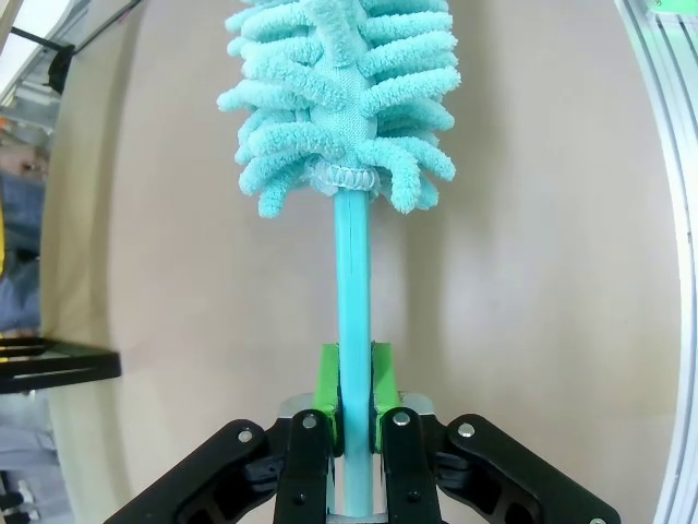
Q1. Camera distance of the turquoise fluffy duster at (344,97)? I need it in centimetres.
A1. It's 10.9cm away.

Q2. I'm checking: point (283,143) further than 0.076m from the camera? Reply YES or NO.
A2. YES

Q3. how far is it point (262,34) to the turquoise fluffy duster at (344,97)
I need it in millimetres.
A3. Close to 39mm.

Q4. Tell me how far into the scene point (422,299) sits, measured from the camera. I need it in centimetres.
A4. I'd estimate 20.1cm.

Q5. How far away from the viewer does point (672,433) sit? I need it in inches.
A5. Close to 5.6in.

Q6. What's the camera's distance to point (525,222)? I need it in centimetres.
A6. It's 18.2cm away.

